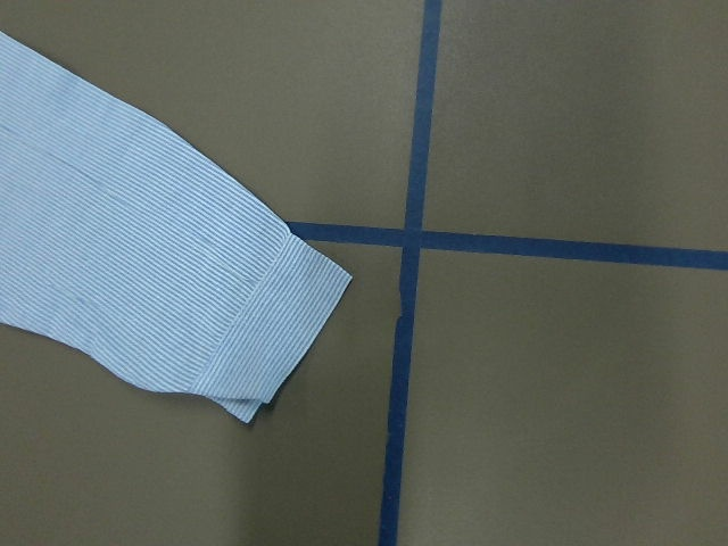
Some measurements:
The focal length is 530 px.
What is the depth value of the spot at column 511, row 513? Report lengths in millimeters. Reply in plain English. About 278mm from the camera.
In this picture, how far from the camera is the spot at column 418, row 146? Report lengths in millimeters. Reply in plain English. That's 301mm.
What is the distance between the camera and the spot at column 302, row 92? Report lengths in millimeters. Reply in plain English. It's roughly 312mm from the lens.
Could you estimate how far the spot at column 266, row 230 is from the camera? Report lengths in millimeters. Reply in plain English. 305mm from the camera.
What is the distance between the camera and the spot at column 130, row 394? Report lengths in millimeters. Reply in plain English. That's 310mm.
